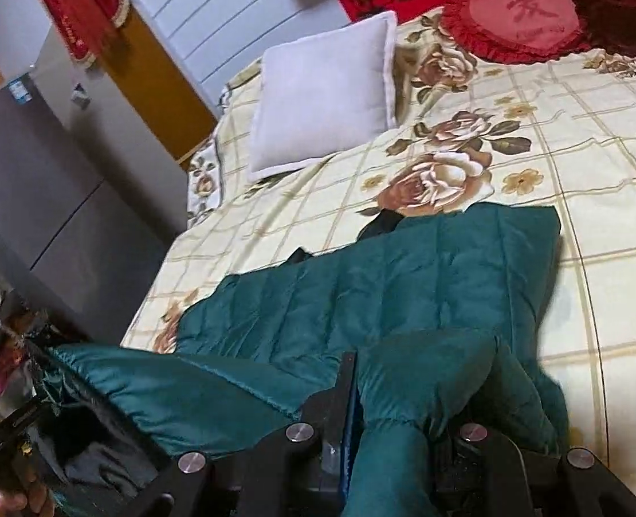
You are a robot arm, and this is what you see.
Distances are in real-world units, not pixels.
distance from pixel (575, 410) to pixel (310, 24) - 1.238 m
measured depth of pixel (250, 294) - 0.398 m
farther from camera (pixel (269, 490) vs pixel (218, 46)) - Pixel (218, 46)
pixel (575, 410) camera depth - 0.183 m
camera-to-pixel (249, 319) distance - 0.362 m
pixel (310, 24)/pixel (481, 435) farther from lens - Pixel (310, 24)
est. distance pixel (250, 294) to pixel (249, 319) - 0.043 m
